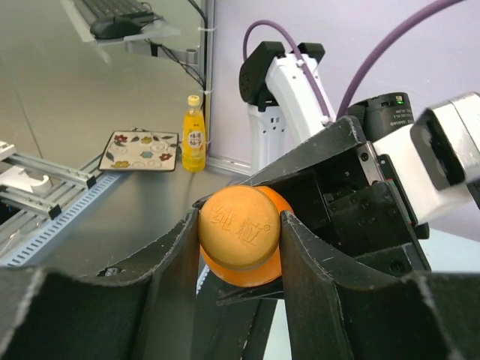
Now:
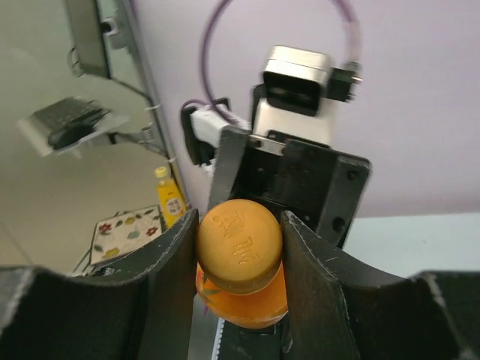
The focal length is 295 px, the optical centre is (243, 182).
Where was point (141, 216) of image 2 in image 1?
[158, 139]
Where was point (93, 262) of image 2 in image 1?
[102, 167]
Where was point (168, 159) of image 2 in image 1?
[204, 90]
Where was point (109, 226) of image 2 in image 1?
[125, 138]
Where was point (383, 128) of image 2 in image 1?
hidden
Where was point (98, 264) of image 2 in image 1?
[106, 171]
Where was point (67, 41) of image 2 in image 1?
out of view
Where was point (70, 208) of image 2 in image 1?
[90, 109]
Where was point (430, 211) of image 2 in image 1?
[442, 229]
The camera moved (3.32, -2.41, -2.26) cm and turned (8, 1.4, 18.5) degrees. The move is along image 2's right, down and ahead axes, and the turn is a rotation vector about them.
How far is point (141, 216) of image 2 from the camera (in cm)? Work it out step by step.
Same point in image 1: (158, 139)
Lens distortion: small
Corrected for the turn = (158, 139) rotated by (-8, -1.4, -18.5) degrees = (148, 210)
Parallax in x = 148 − 141 = 7 px, too small to triangulate
Estimated depth ≈ 97.4 cm
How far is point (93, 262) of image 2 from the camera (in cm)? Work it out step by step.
Same point in image 1: (102, 167)
Lens distortion: small
Corrected for the turn = (102, 167) rotated by (-8, -1.4, -18.5) degrees = (100, 256)
Parallax in x = 100 − 93 = 7 px, too small to triangulate
Estimated depth ≈ 82.0 cm
